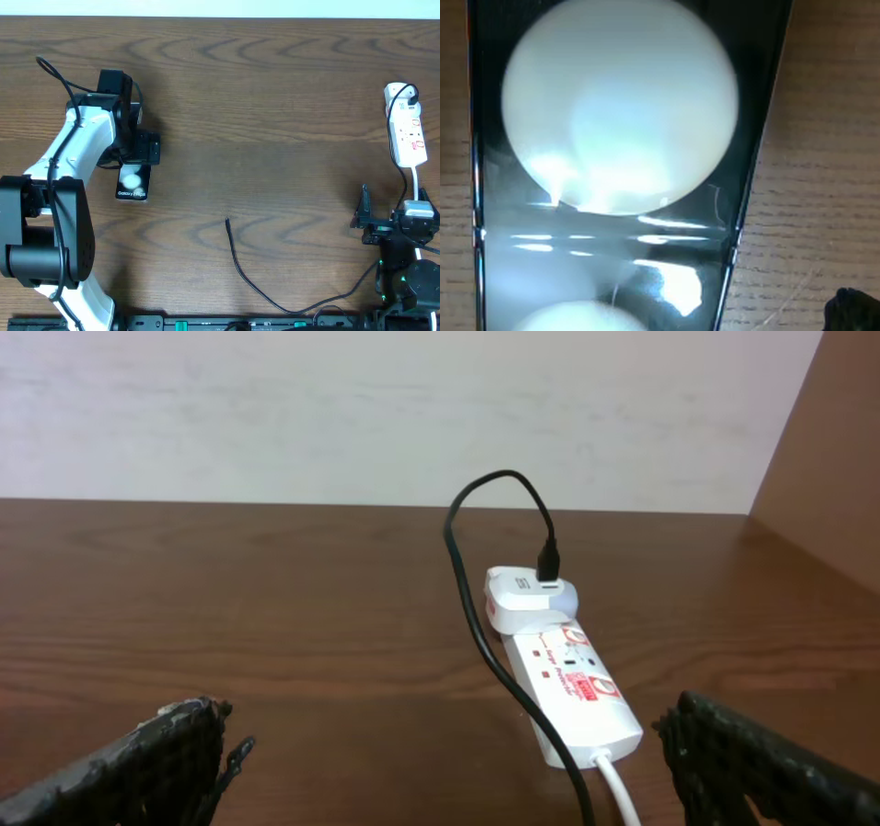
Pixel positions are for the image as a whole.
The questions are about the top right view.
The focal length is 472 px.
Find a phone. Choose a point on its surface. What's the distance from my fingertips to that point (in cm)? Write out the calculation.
Where the fingertips would meet: pixel (599, 317), depth ≈ 9.5 cm
Phone: pixel (623, 135), depth ≈ 11.3 cm
Ahead = object depth - fingertip depth = 11.3 - 9.5 = 1.8 cm
Right of the fingertips ≈ 0.6 cm
Down from the fingertips ≈ -3.7 cm
Distance = √(ahead² + right² + down²) = √(1.8² + 0.6² + (-3.7)²) = 4.2 cm
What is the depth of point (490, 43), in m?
0.105
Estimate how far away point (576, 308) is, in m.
0.133
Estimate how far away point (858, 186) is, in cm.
12.6
